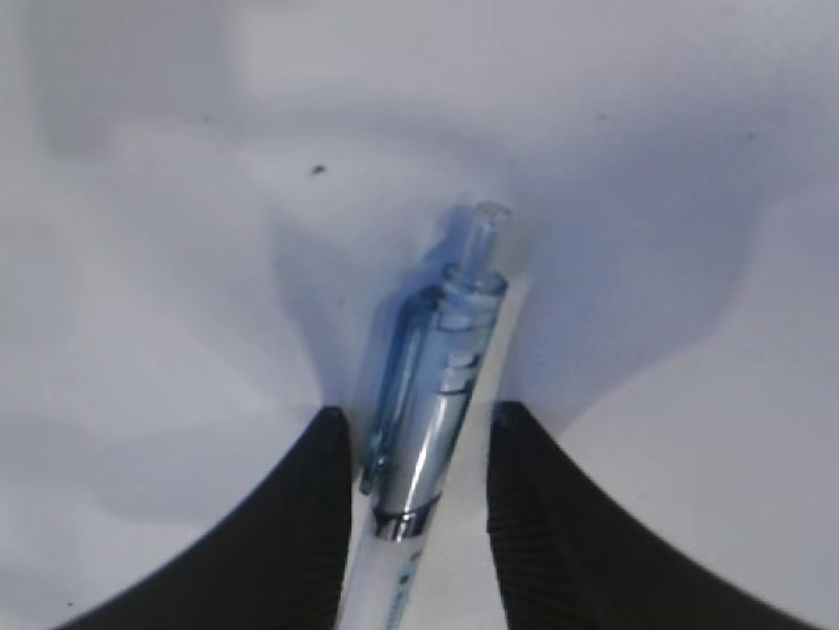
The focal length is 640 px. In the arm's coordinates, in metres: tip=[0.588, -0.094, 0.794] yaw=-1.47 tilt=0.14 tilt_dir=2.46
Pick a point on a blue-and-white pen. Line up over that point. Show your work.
Blue-and-white pen: at (447, 322)
Going straight down, the gripper lands at: (415, 424)
Gap right in the picture ≈ 0.005 m
Gap up in the picture ≈ 0.029 m
Picture right, in the arm's axes = (cos(yaw), sin(yaw)) = (cos(-1.47), sin(-1.47)) = (0.101, -0.995)
Picture up, in the arm's axes = (-sin(yaw), cos(yaw)) = (0.995, 0.101)
Move = gap right * picture right + gap up * picture up = 0.005 * (0.101, -0.995) + 0.029 * (0.995, 0.101) = (0.029, -0.002) m
Goal = tip + move = (0.588, -0.094) + (0.029, -0.002) = (0.617, -0.096) m
Length of the move = sqrt(0.029^2 + (-0.002)^2) = 0.029 m
Lined up already (within 0.02 m)? 0.029 >= 0.02, so no
